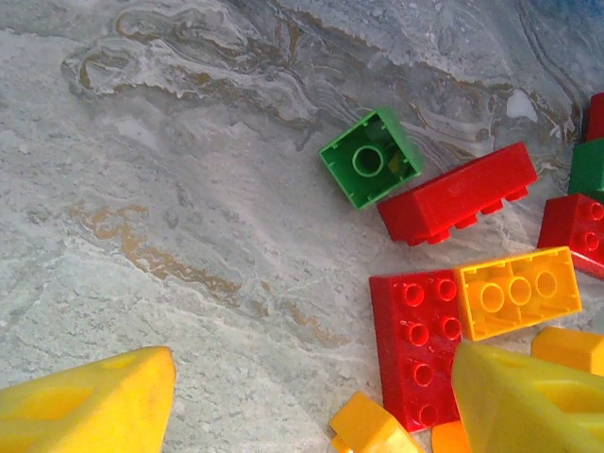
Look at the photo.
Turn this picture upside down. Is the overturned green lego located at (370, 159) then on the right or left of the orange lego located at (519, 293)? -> right
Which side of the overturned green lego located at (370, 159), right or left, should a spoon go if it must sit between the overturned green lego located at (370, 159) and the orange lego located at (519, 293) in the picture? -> right
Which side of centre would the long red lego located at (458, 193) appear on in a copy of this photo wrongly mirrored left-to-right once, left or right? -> left
